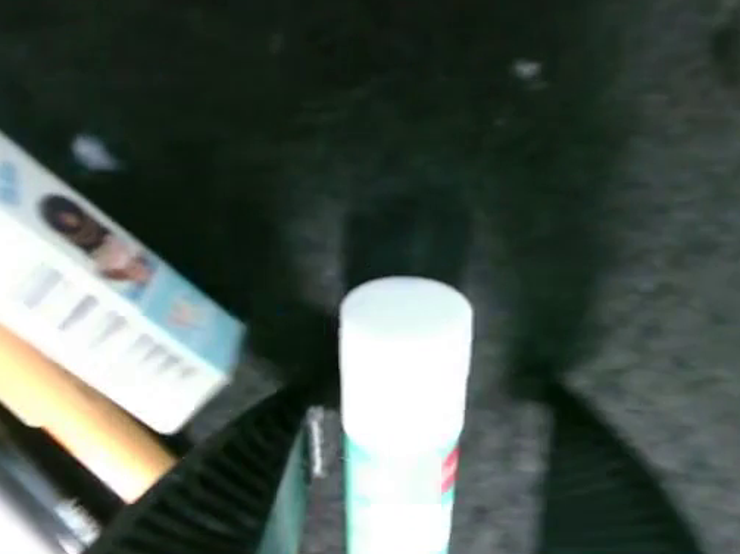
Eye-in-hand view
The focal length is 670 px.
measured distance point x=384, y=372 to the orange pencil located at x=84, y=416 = 0.06 m
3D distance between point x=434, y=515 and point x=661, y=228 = 0.06 m
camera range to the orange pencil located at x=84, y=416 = 0.12 m
